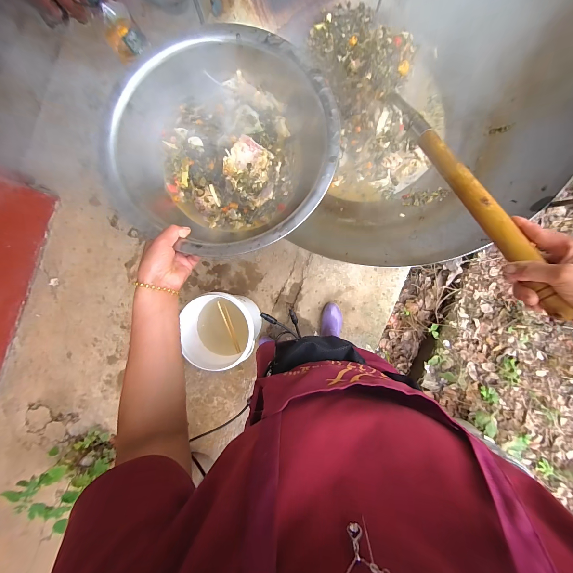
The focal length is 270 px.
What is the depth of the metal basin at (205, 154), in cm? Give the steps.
Edges: (102, 142), (340, 142)
True size: about 37.2 cm
Size in the image = 340 - 102 = 238 px
Distance from the camera = focal length * true size / size in the image = 270 * 37.2 / 238 = 42.2 cm
